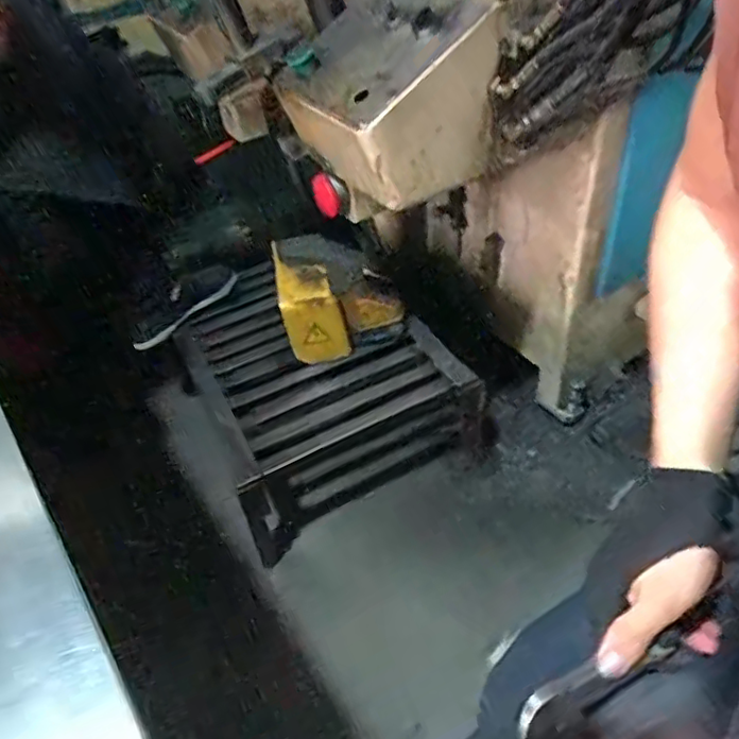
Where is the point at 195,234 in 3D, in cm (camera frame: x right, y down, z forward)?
(-34.6, -27.0, 126.6)

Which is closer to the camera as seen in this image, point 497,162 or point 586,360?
point 497,162

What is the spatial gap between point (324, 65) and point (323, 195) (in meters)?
0.20

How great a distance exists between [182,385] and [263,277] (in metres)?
0.33

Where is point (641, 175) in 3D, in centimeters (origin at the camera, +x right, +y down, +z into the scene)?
(45.6, -32.5, 106.5)

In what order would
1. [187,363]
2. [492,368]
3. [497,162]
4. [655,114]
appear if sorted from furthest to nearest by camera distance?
[492,368], [187,363], [655,114], [497,162]

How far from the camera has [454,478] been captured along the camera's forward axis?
1.35 metres

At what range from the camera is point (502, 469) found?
54.29 inches

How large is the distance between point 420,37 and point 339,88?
0.432 ft

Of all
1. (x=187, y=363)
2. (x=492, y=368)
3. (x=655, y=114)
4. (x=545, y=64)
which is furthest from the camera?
(x=492, y=368)

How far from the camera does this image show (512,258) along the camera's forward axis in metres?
1.29

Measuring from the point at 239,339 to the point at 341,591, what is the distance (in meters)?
0.56

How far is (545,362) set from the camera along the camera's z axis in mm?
1333

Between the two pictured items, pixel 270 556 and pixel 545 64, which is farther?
pixel 270 556

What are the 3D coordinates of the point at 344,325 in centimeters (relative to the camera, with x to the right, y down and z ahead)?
(-4.7, -8.3, 119.2)

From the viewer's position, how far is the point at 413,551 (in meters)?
1.31

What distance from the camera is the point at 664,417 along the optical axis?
422mm

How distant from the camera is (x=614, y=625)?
0.39m

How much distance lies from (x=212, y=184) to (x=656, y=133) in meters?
0.77

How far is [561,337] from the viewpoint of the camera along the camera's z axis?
4.190 ft

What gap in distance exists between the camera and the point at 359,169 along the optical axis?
0.80m

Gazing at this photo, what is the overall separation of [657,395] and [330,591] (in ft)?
3.38

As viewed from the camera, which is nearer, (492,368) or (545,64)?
(545,64)
